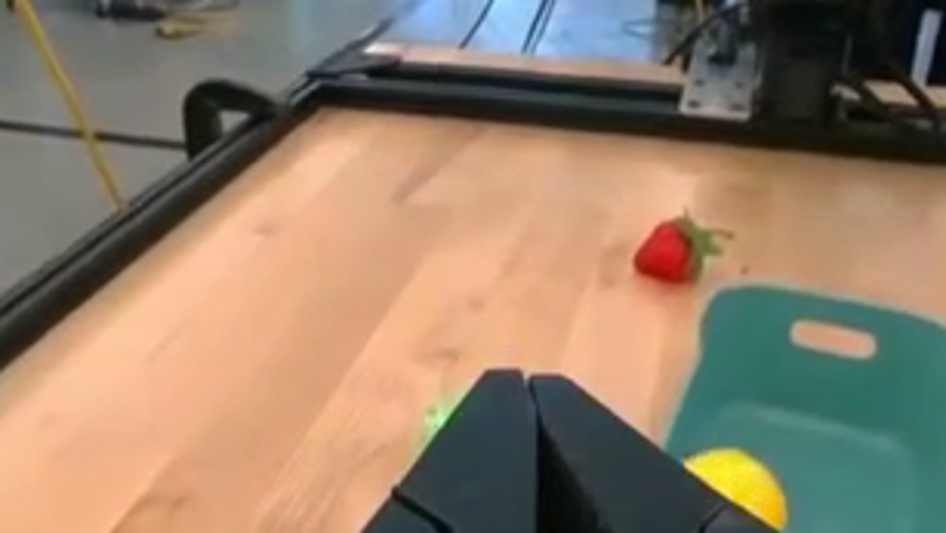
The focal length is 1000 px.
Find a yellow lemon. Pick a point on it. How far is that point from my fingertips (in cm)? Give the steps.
Where the fingertips would meet: pixel (537, 426), depth ≈ 11.0 cm
Yellow lemon: pixel (750, 476), depth ≈ 34.2 cm
Forward = object depth − fingertip depth = 34.2 − 11.0 = 23.2 cm
Right of the fingertips ≈ 9.5 cm
Down from the fingertips ≈ 5.8 cm
Total distance = √(forward² + right² + down²) = √(23.2² + 9.5² + 5.8²) = 25.7 cm
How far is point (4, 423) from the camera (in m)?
0.441
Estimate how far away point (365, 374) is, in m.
0.477
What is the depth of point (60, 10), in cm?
464.5
